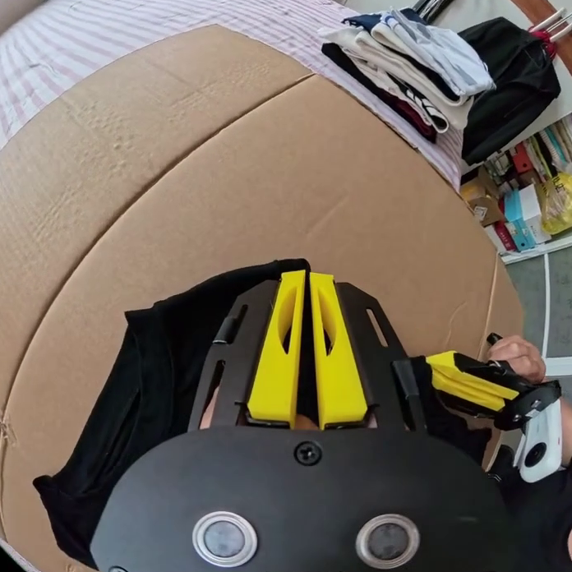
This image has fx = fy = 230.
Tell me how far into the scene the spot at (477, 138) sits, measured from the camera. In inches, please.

39.8 in.

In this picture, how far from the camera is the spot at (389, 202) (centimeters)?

31.4 cm.

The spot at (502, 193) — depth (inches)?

55.9 in.

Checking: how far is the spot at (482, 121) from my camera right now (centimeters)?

89.7 cm.

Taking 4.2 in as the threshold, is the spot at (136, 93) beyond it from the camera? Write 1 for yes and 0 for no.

1

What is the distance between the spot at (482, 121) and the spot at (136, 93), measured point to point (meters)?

1.799 m.

